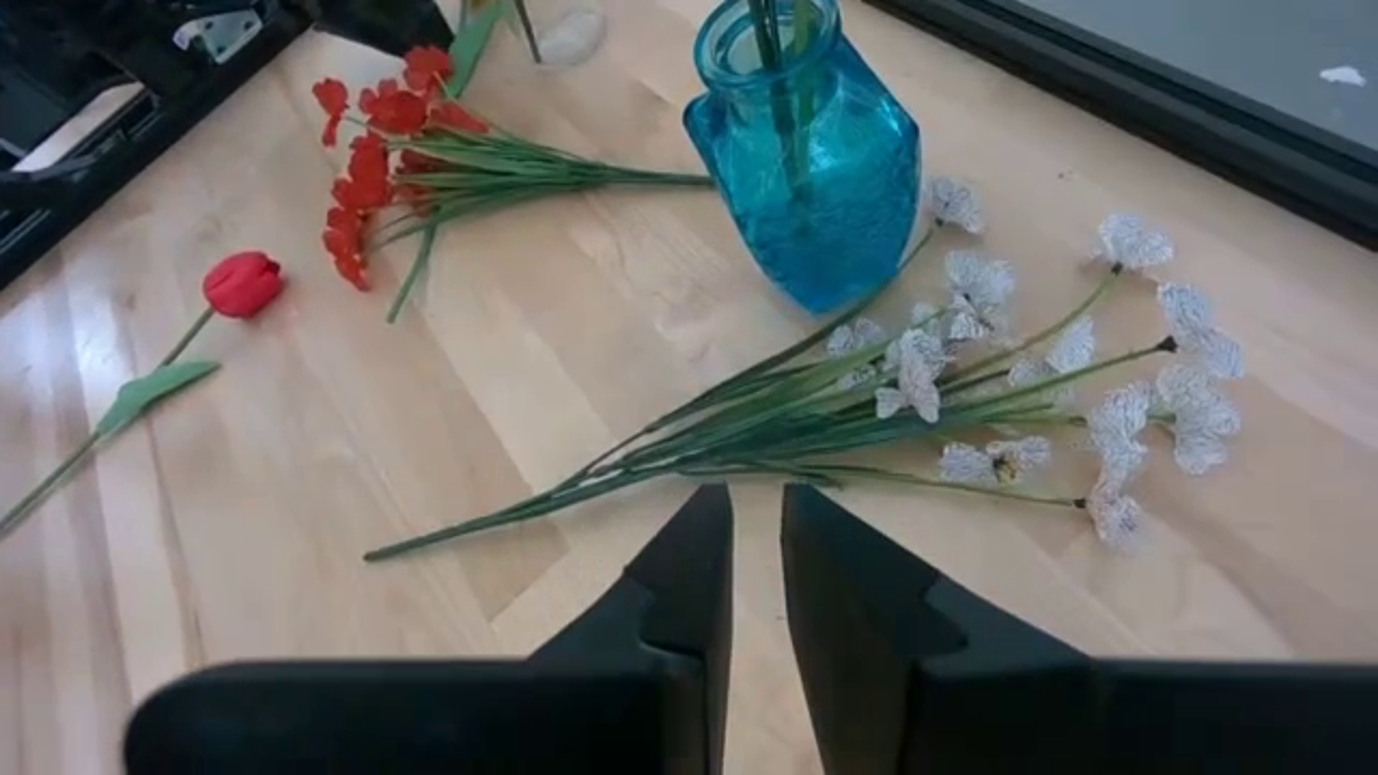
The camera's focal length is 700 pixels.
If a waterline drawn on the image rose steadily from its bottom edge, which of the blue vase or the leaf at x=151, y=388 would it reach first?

The leaf

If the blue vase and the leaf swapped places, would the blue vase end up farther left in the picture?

Yes

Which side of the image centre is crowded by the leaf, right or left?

Left

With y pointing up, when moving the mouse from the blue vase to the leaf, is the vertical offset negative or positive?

Negative

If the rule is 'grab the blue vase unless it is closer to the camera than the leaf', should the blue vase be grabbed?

No

